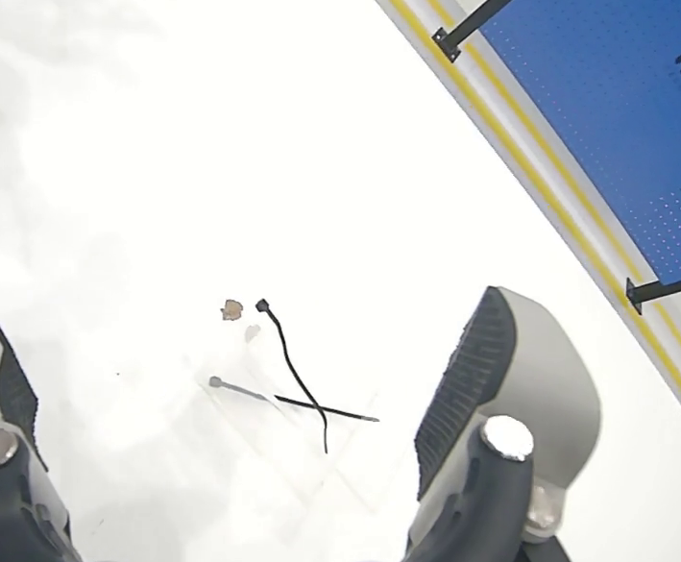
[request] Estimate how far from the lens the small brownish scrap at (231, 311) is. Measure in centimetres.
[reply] Looks like 23.6 centimeters.
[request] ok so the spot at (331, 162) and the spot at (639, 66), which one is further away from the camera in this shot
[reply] Farther: the spot at (639, 66)
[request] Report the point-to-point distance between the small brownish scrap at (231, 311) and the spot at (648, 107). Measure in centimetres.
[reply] It comes to 188.4 centimeters.
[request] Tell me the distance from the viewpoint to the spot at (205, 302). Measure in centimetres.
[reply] Around 22.7 centimeters.
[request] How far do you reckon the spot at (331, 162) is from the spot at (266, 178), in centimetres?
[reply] Around 6.2 centimeters.
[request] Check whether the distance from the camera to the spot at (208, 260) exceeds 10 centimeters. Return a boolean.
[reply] true
